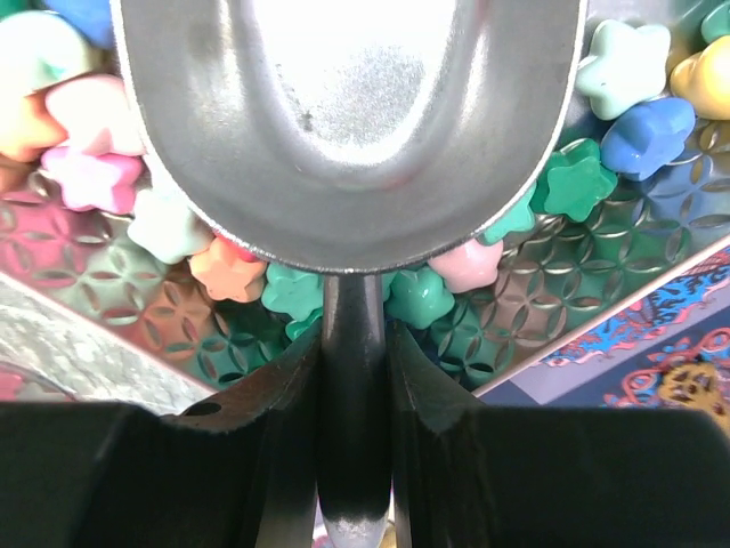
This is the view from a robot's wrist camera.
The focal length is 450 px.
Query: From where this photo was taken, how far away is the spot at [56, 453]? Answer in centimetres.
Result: about 3.2 cm
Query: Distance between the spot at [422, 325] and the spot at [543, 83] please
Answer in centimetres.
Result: about 8.0 cm
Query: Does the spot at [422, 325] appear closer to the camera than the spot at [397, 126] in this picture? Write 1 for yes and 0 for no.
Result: 0
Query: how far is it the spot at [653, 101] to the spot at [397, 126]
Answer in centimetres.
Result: about 6.9 cm
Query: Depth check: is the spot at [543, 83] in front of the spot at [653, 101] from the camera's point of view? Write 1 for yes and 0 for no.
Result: 1
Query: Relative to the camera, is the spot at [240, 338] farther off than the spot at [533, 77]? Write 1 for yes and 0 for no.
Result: 1
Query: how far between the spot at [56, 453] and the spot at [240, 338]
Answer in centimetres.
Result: about 11.8 cm
